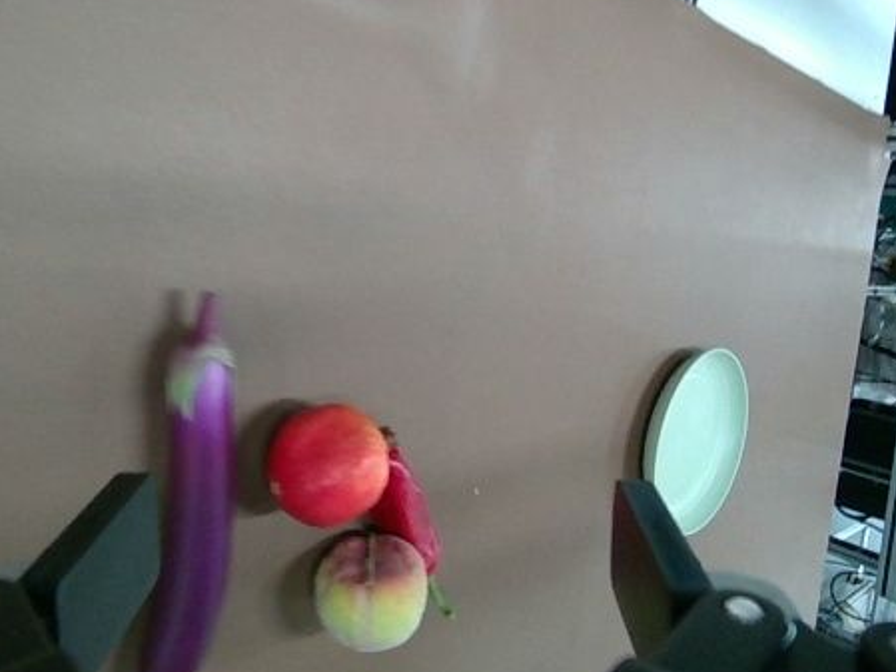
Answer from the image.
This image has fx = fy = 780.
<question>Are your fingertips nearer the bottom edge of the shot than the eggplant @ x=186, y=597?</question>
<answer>No.</answer>
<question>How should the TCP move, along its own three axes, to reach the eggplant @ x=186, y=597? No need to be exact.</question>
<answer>It's 14 centimetres left, 18 centimetres down and 27 centimetres forward.</answer>
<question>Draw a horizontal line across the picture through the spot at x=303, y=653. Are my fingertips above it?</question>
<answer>Yes.</answer>
